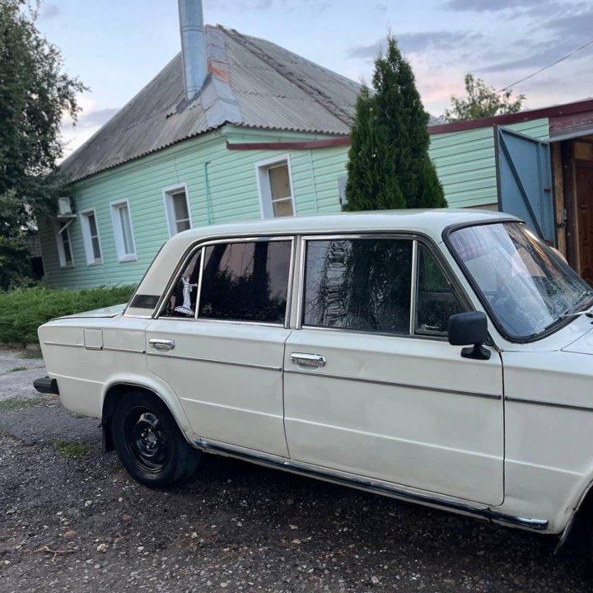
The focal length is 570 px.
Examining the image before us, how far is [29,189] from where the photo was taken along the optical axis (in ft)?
56.1

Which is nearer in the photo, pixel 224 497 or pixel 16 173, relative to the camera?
pixel 224 497

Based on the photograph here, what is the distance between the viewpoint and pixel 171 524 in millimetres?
3607

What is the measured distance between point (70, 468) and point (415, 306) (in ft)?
10.6

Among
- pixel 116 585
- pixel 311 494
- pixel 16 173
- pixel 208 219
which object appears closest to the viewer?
pixel 116 585

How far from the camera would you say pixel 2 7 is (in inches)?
635

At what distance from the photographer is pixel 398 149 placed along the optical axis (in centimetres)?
772

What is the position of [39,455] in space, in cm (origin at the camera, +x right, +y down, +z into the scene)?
(-219, 136, 490)

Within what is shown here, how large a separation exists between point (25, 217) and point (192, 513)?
16183 mm

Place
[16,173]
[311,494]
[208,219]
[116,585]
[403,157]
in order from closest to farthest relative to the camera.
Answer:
1. [116,585]
2. [311,494]
3. [403,157]
4. [208,219]
5. [16,173]

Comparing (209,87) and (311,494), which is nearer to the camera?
(311,494)

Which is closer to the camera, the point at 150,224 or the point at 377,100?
the point at 377,100

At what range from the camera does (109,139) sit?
17953mm

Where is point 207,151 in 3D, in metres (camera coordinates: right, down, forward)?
(-2.08, -3.39, 13.46)

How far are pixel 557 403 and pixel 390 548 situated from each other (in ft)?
4.37

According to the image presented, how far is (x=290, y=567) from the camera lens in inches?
120

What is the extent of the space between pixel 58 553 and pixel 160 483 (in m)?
0.81

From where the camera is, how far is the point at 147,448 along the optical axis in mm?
4113

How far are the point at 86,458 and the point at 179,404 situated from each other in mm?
1570

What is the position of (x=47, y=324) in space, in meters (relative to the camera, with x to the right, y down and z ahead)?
(-1.98, 0.23, 4.57)

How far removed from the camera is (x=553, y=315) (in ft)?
9.29

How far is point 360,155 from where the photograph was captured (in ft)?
25.4

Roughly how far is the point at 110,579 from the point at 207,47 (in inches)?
607
